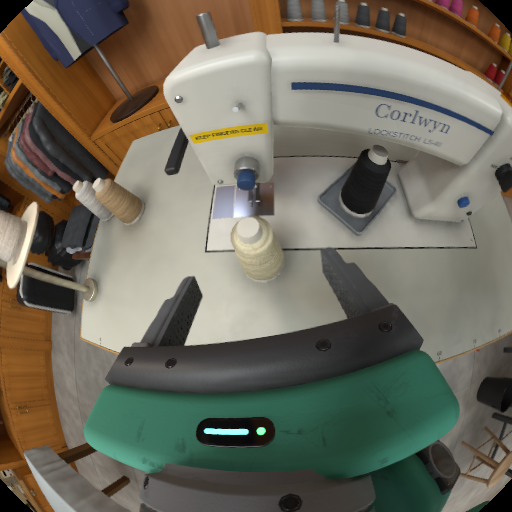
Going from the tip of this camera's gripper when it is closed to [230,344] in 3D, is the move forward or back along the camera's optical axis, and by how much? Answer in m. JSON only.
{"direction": "back", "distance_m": 0.089}

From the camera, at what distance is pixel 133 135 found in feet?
2.920

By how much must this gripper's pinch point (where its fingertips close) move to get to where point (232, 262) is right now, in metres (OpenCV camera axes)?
(-0.036, -0.004, 0.148)

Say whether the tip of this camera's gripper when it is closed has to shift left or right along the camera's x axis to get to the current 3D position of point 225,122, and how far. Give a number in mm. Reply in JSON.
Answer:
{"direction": "left", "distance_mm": 27}

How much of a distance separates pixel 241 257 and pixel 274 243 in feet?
0.120

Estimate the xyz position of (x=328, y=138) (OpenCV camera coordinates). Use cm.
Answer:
(14.6, -23.7, 34.8)

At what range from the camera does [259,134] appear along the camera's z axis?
0.157 meters

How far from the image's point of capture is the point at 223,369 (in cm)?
5.4

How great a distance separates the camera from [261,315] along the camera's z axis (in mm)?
271

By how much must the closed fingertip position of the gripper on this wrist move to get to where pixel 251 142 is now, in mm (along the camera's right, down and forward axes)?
(-6, -117, 15)

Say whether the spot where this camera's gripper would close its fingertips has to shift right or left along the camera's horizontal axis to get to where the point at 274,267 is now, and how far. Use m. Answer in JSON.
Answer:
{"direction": "right", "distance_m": 0.020}

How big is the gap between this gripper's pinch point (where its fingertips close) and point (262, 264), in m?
0.068

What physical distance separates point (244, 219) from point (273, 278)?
0.386 ft

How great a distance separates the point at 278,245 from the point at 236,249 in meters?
0.056

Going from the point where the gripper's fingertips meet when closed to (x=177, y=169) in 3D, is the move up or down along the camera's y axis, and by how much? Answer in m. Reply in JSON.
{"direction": "up", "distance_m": 0.095}

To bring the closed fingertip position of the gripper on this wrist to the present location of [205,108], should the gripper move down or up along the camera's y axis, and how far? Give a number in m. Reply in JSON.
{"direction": "up", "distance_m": 0.130}

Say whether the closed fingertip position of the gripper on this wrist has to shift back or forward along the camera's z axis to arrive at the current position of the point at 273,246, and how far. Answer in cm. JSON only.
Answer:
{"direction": "forward", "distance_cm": 5.5}

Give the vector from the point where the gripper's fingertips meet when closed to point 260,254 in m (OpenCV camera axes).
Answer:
(0.003, -0.015, 0.044)

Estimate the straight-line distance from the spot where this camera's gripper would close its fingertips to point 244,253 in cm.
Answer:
4.8

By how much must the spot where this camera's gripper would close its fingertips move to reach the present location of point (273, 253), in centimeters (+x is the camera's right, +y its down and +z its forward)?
(1.7, -1.6, 6.4)
